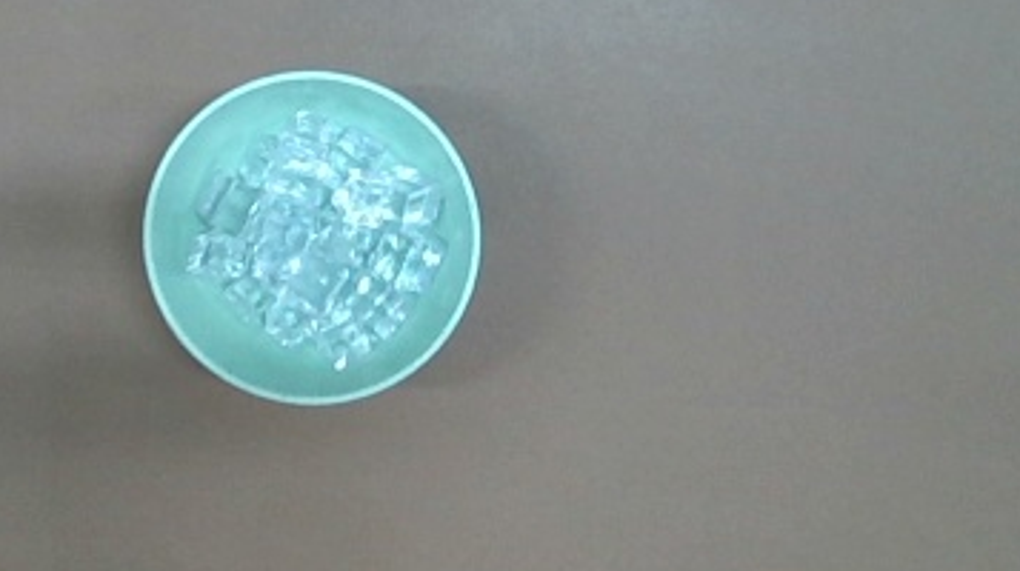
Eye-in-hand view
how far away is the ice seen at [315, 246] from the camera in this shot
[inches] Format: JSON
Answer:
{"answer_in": 18.5}
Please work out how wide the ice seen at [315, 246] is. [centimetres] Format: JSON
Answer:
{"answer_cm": 9.8}
